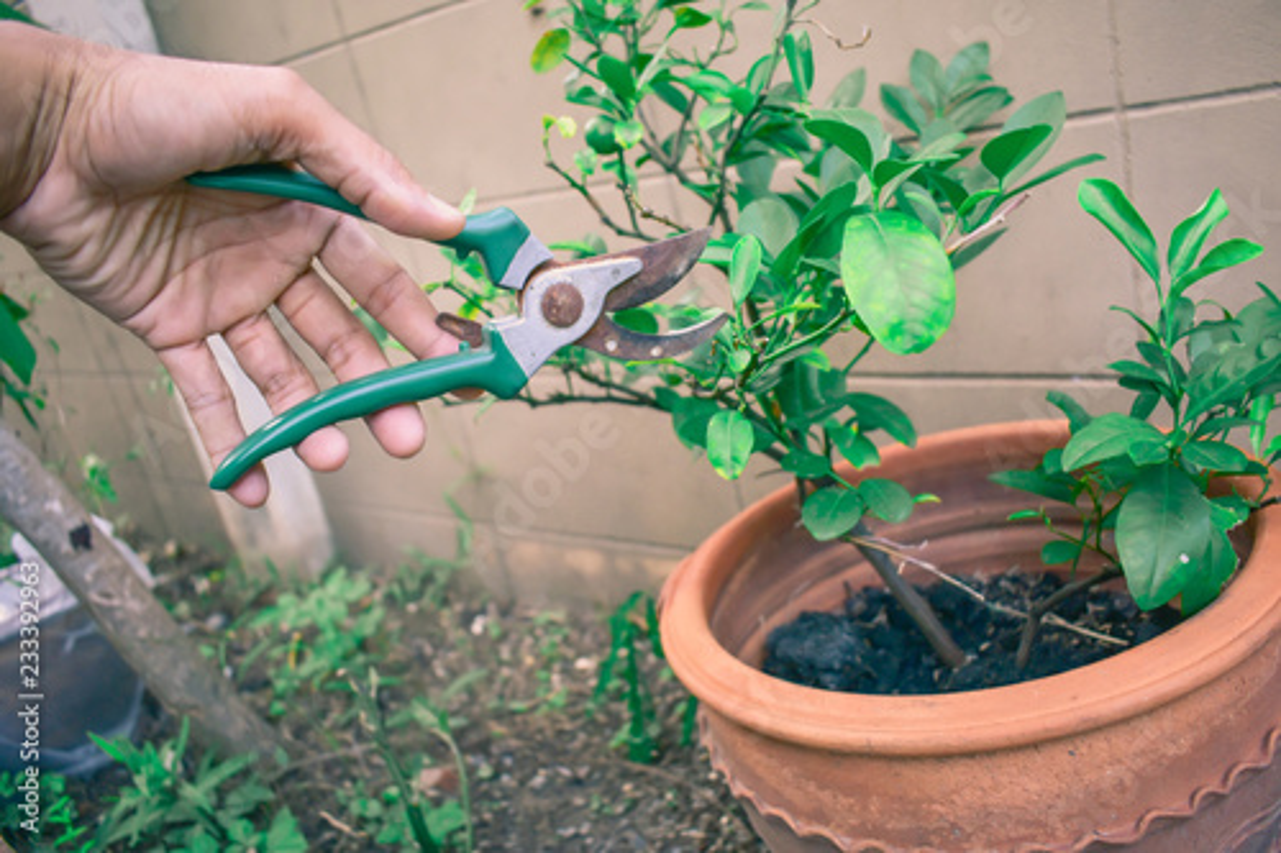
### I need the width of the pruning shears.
0.067 meters

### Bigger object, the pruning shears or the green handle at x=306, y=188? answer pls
the pruning shears

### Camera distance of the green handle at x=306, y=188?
0.578 meters

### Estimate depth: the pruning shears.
0.584 meters

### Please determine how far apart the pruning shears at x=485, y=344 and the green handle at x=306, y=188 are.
0.089 meters

